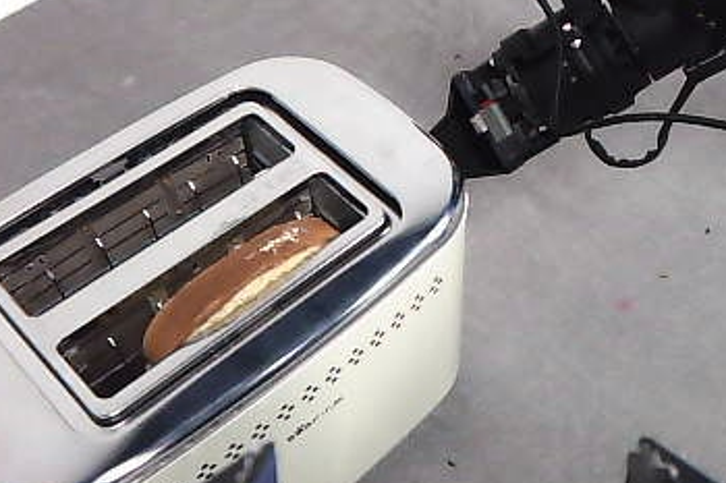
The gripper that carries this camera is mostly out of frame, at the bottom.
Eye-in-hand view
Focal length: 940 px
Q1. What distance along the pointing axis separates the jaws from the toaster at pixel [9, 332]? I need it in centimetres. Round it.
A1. About 24 cm along the axis.

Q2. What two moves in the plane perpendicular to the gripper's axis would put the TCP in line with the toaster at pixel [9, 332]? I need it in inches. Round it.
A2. The gripper should go 7 in to the left and 3 in down.

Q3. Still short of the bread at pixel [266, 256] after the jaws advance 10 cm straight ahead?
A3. yes

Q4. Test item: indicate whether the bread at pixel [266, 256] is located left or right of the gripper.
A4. Left, as far as I can tell.

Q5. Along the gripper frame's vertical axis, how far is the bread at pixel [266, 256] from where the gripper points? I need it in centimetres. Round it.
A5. For the arm to point straight at the bread at pixel [266, 256], its up/down shift in the tool frame is 6 cm down.

